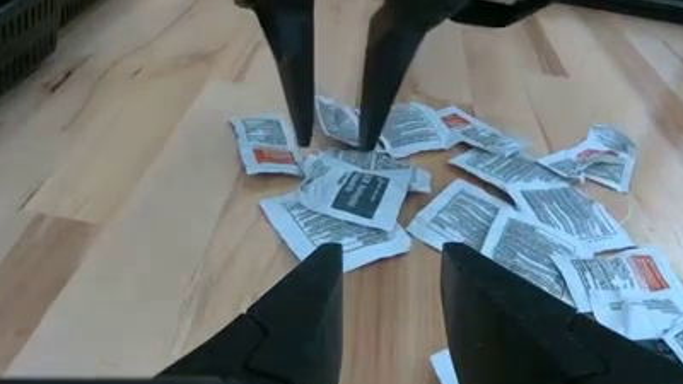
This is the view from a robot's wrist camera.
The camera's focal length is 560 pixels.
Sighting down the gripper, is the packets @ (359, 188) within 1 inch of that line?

No

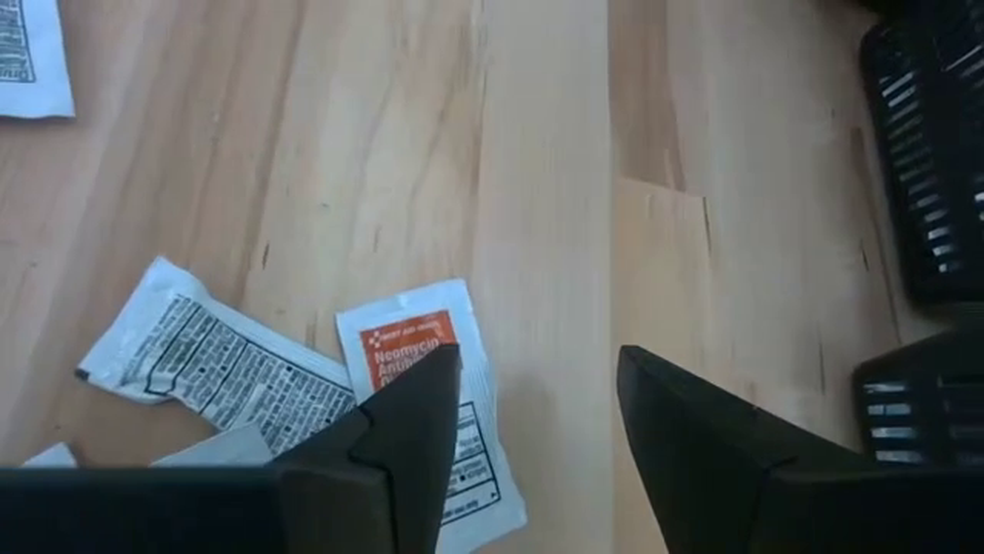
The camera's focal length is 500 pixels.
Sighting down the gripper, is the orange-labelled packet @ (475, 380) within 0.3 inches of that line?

No

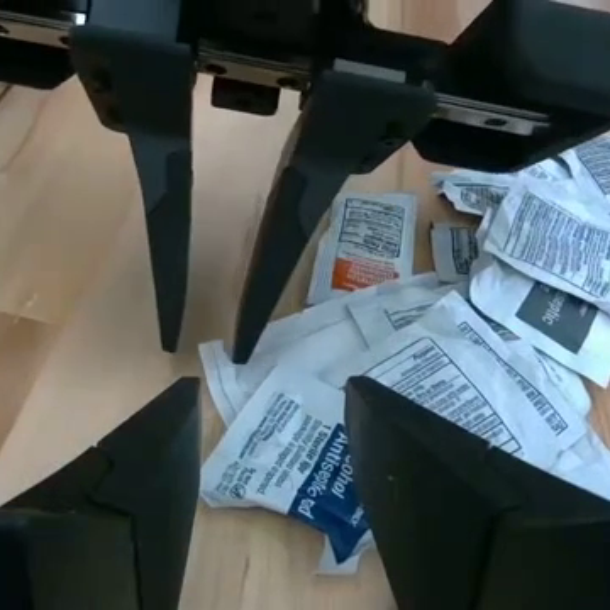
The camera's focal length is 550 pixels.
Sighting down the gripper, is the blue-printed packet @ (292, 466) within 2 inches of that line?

Yes

